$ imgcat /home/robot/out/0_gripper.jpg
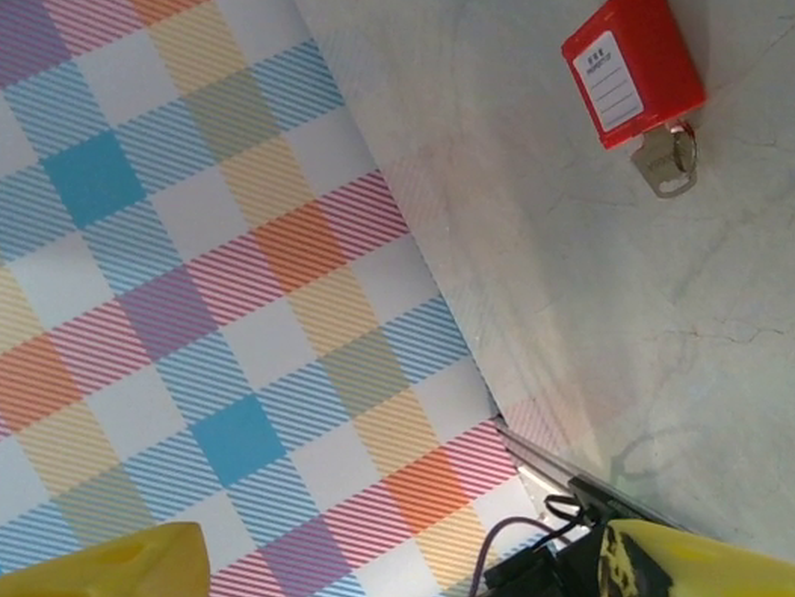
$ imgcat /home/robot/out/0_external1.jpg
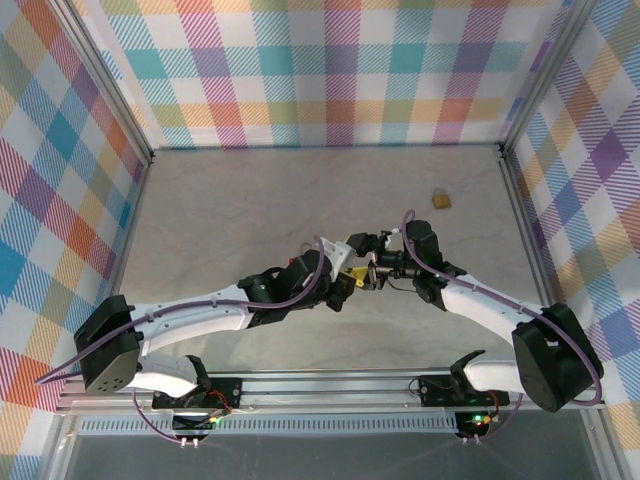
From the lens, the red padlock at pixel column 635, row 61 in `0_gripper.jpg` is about 20.0 centimeters away.
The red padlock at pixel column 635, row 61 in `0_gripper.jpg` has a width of 3.9 centimeters.
